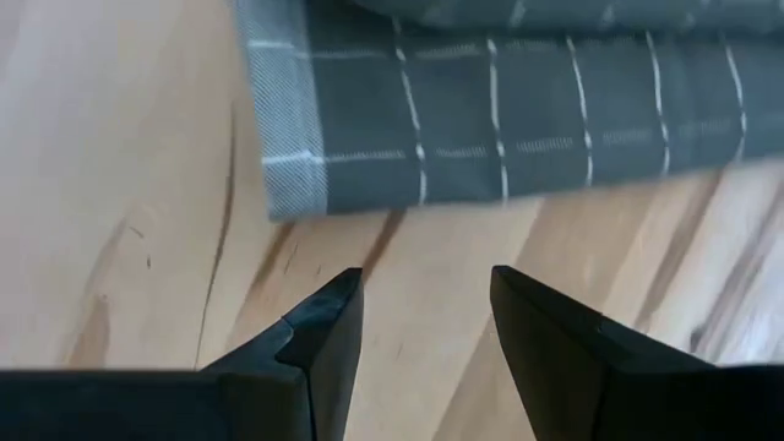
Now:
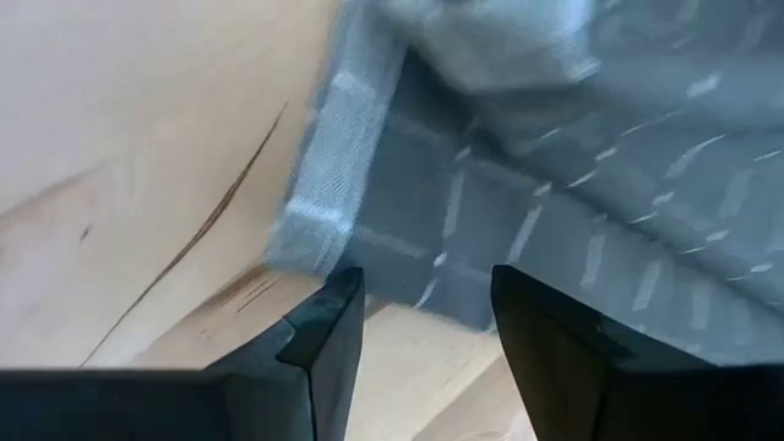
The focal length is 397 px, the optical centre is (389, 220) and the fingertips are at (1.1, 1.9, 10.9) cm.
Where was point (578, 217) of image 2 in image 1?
[546, 54]
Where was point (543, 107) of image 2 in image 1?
out of view
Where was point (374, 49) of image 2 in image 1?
[269, 10]
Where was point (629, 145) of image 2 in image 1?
out of view
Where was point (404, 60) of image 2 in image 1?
[304, 5]
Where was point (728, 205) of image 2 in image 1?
out of view
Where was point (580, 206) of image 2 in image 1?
[540, 44]
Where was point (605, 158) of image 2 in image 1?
out of view
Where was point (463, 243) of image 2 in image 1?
[438, 128]
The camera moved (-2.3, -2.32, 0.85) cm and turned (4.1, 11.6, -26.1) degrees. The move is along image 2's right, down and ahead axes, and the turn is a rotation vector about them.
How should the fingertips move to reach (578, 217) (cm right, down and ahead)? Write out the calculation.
Match in image 1: (546, 54)
Lens distortion: small
With the camera's turn undone = (546, 54) rotated by (-4.1, -11.6, 26.1) degrees = (504, 156)
Shift in x = 504 - 578 = -74 px
Pixels from centre = 504 - 389 = 115 px
Depth = (focal length * move right - pixels from centre * move ahead) / shift = (397 * (-2.3) - 115 * 0.85) / (-74) = (-913.1 - 97.75) / (-74) = -1010.85 / (-74) = 13.7 cm
Right of the camera = (x - centre x) * depth / focal length = (578 - 389) * 13.7 / 397 = 6.5 cm
Down from the camera = (y - centre y) * depth / focal length = (217 - 220) * 13.7 / 397 = -0.1 cm
From the fingertips = (right, down, depth) - fingertips = (6.5, -0.1, 13.7) - (1.1, 1.9, 10.9) = (5.4, -2.0, 2.8) cm
Between the fingers? no
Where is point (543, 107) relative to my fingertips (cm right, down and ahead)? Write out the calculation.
Match in image 1: out of view, so can't triangulate
Depth by eye ~ 11.6 cm
Right of the camera = (x - centre x) * depth / focal length = (543 - 389) * 11.6 / 397 = 4.5 cm
Down from the camera = (y - centre y) * depth / focal length = (107 - 220) * 11.6 / 397 = -3.3 cm
From the fingertips = (right, down, depth) - fingertips = (4.5, -3.3, 11.6) - (1.1, 1.9, 10.9) = (3.4, -5.2, 0.7) cm
Between the fingers? no
